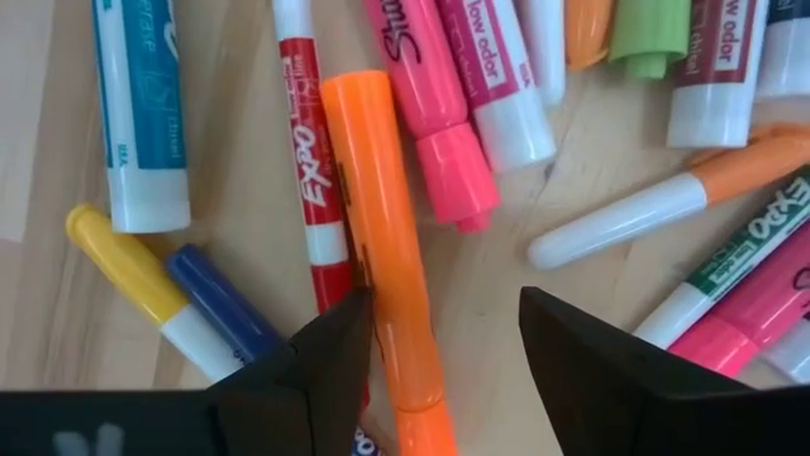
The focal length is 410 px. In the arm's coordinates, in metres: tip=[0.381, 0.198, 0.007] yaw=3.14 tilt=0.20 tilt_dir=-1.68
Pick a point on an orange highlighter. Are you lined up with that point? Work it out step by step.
Orange highlighter: pixel (381, 241)
Where the gripper would land: (438, 284)
Error right in the image ≈ -0.016 m
Error up in the image ≈ 0.016 m
Image right, in the arm's axes = (cos(yaw), sin(yaw)) = (cos(3.14), sin(3.14)) = (-1.000, 0.002)
Image up, in the arm's axes = (-sin(yaw), cos(yaw)) = (-0.002, -1.000)
Move = error right * image right + error up * image up = -0.016 * (-1.000, 0.002) + 0.016 * (-0.002, -1.000) = (0.016, -0.016) m
Target = tip + move = (0.381, 0.198) + (0.016, -0.016) = (0.397, 0.182) m
Distance to move = sqrt(0.016^2 + (-0.016)^2) = 0.023 m
Lined up (within 0.02 m)? 0.023 >= 0.02, so no
